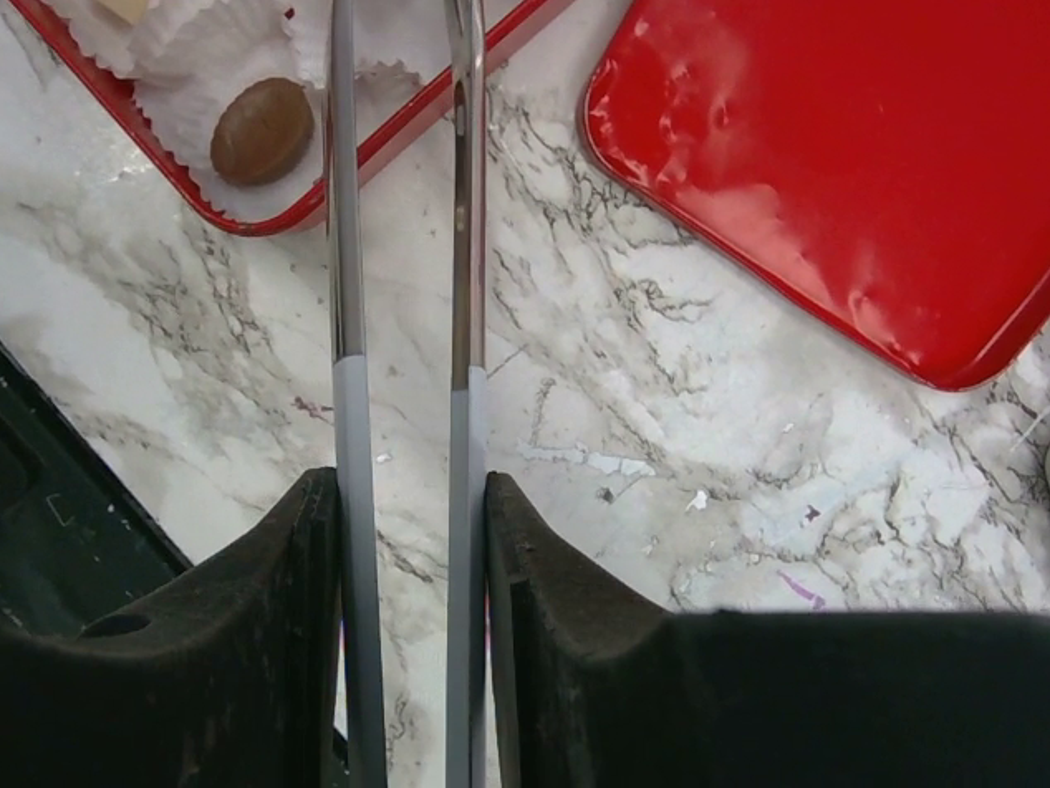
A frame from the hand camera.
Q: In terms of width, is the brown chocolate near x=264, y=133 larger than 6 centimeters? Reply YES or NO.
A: NO
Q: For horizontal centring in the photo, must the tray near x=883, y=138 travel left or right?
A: left
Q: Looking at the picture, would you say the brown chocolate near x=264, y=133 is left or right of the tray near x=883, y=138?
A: left
